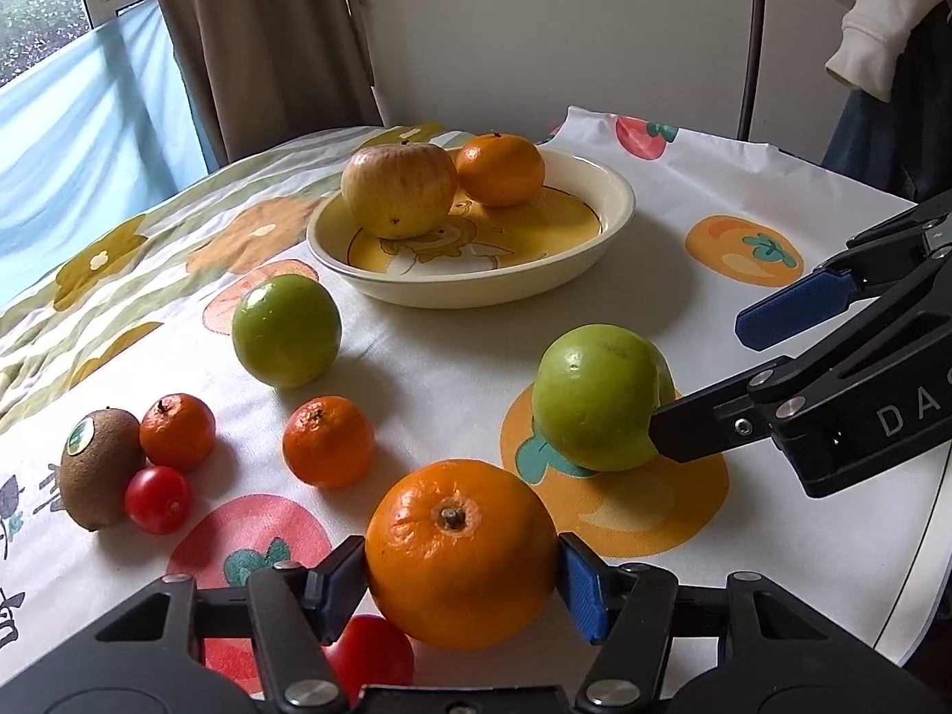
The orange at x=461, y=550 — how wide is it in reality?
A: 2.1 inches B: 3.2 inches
A
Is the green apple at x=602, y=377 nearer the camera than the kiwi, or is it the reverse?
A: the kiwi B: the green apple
B
